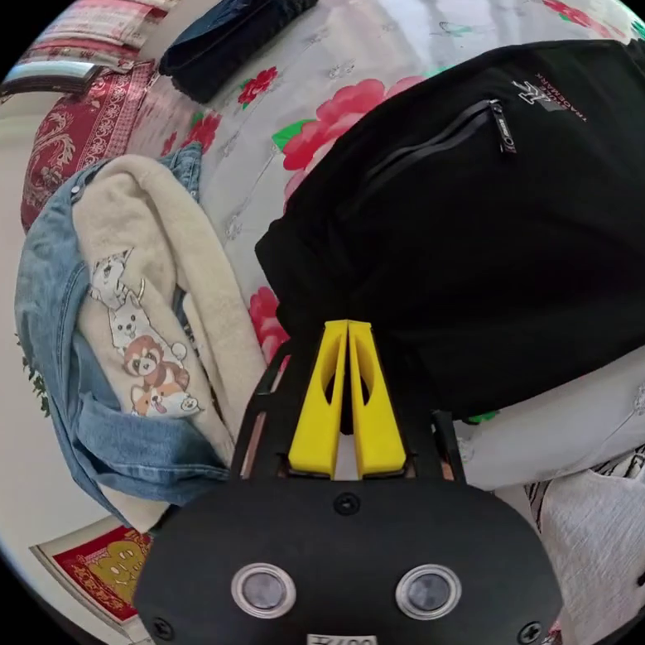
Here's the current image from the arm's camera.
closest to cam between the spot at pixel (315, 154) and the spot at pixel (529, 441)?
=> the spot at pixel (529, 441)
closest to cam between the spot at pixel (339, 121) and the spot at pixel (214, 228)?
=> the spot at pixel (339, 121)
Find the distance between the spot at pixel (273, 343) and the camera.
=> 287 mm
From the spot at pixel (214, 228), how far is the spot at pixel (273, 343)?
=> 212 mm
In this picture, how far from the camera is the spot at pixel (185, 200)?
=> 316 mm
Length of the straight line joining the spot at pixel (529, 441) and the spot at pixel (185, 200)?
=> 545 mm
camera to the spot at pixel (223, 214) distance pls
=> 321 mm
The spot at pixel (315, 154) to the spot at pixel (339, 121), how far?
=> 52 mm
